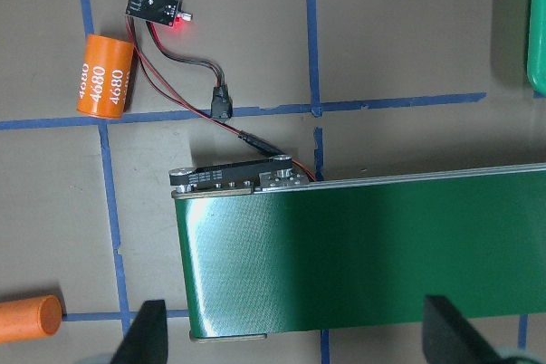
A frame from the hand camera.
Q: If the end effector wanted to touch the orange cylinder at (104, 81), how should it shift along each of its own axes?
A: 0.169 meters to the left, then 0.102 meters up, then 0.273 meters forward
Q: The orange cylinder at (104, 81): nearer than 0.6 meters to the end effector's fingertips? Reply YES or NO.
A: YES
